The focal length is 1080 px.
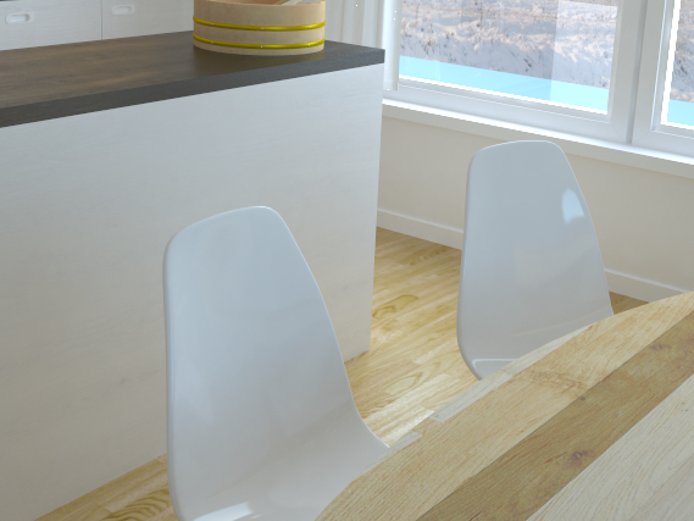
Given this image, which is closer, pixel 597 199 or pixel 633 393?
pixel 633 393

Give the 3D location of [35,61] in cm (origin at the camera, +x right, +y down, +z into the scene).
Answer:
(-77, -49, 267)

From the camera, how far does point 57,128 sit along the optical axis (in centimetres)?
227

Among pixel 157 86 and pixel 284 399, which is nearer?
pixel 284 399

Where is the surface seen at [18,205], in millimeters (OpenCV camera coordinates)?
(-678, -115, 2247)

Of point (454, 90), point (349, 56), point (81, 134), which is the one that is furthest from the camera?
point (454, 90)

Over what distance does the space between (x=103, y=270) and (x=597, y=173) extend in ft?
6.84

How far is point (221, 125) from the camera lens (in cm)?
266

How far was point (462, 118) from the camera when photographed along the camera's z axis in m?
4.17

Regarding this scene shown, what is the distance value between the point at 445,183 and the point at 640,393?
2.82m

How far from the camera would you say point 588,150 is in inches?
152

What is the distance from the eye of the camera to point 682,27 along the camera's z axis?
3.67 metres

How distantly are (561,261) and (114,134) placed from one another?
3.37 ft

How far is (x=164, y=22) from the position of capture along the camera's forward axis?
479 centimetres

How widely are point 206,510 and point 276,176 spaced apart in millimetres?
1343

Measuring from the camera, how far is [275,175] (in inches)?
113

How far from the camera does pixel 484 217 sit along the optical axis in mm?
2244

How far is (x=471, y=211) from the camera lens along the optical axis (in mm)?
2208

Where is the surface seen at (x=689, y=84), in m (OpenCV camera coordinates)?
(1.20, -0.61, 3.71)

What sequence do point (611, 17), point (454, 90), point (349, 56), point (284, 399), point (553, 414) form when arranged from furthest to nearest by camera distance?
1. point (454, 90)
2. point (611, 17)
3. point (349, 56)
4. point (284, 399)
5. point (553, 414)

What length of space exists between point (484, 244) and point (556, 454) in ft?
2.92

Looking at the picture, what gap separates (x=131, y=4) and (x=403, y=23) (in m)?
1.19

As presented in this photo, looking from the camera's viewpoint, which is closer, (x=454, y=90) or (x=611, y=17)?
(x=611, y=17)
